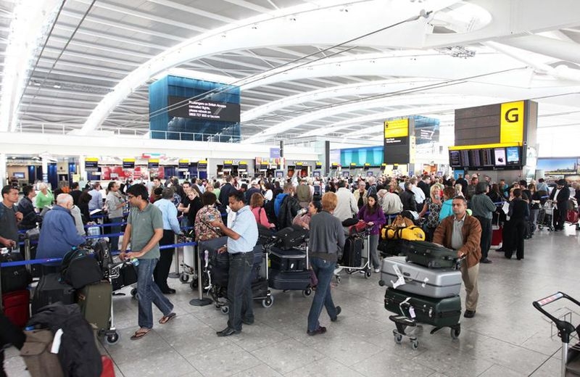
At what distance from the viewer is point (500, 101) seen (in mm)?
32188

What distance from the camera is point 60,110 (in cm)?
3494

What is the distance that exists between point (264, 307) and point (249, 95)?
29.4 metres

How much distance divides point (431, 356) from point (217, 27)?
56.0ft

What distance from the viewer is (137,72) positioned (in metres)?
23.6

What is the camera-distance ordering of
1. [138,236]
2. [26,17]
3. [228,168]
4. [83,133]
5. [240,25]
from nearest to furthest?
[138,236]
[26,17]
[240,25]
[83,133]
[228,168]

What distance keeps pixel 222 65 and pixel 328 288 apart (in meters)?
22.3

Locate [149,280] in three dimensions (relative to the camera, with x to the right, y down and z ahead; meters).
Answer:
(-1.58, 1.03, 4.17)

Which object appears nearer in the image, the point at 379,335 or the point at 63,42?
the point at 379,335

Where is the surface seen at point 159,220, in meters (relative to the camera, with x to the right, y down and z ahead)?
(-1.46, 0.36, 4.14)

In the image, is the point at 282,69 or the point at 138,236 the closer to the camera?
the point at 138,236

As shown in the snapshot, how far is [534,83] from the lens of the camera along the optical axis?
66.9 ft

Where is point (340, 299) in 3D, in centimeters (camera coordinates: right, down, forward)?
(73, 160, 534)

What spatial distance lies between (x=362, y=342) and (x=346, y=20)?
12.4 m

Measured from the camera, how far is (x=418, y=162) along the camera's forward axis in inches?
1470

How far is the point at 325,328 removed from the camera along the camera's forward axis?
165 inches

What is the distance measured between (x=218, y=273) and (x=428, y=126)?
43.2 m

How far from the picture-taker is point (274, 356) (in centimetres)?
365

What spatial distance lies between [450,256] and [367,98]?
29.0m

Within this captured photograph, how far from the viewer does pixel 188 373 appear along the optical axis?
3346 mm

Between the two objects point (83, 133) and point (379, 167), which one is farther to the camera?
point (379, 167)

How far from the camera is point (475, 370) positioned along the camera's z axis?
3.38 m

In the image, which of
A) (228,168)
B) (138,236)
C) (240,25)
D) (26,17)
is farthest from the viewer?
(228,168)
